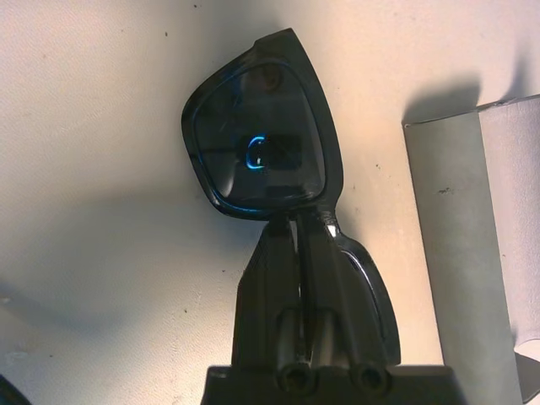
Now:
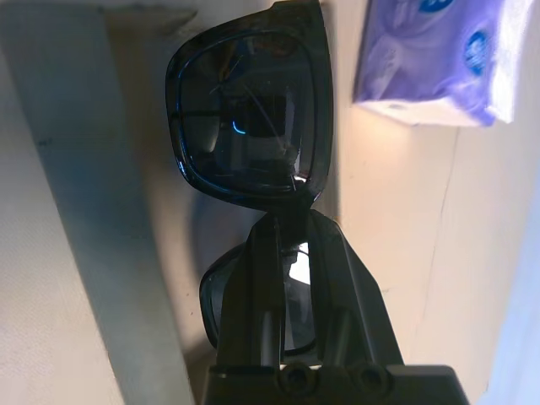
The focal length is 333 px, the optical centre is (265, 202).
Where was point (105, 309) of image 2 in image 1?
[439, 312]
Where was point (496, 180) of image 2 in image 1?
out of view
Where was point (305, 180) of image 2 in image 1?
moved
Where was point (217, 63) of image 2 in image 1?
moved
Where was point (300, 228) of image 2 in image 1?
moved
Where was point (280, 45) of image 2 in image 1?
moved
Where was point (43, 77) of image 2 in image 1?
[414, 152]
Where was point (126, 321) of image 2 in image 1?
[451, 323]
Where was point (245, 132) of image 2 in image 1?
moved
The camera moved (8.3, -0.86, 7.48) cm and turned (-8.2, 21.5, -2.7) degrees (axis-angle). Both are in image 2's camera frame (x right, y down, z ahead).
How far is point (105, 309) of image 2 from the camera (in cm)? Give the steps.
Same point in image 1: (439, 312)
Lens distortion: small
With the camera's turn undone = (439, 312) rotated by (8.2, -21.5, 2.7) degrees = (294, 256)
Parallax in x = 294 − 105 = 189 px
Pixels from centre = 294 − 265 = 29 px
Depth = (focal length × move right − pixels from centre × move ahead) / parallax = (333 × 8.3 − 29 × 7.48) / 189 = (2763.9 − 216.92) / 189 = 2546.98 / 189 = 13.5 cm
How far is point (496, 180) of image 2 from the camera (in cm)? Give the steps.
Same point in image 1: out of view, so can't triangulate
Depth ≈ 43.1 cm
